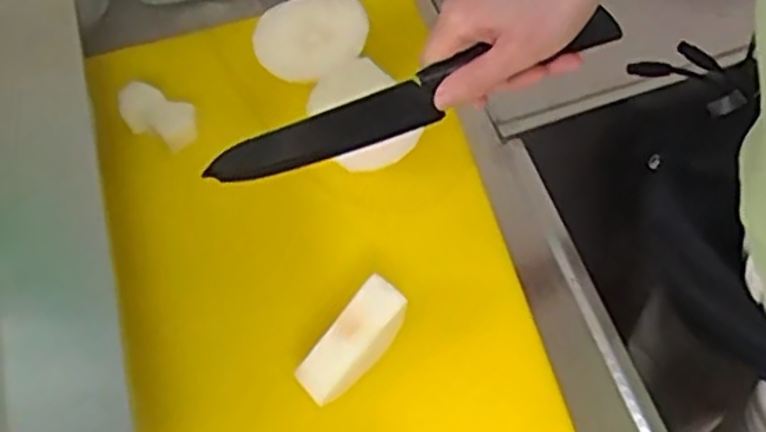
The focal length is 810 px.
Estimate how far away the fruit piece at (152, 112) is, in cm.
67.0
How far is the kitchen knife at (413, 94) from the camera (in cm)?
46.8
